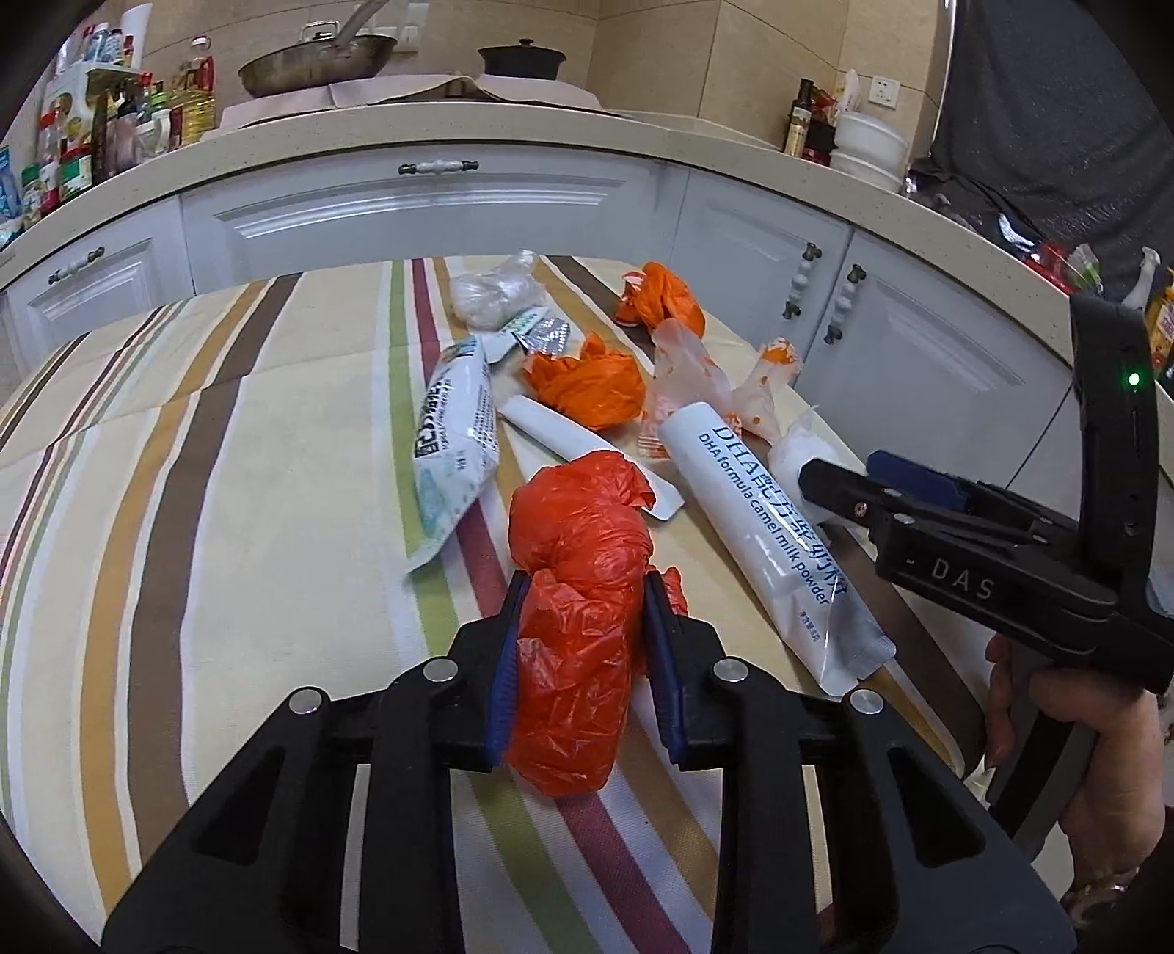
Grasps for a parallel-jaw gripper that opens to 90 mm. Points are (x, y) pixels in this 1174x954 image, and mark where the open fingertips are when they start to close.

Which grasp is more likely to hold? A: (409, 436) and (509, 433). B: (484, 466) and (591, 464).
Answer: A

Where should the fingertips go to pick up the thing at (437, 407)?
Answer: [[397, 448], [522, 447]]

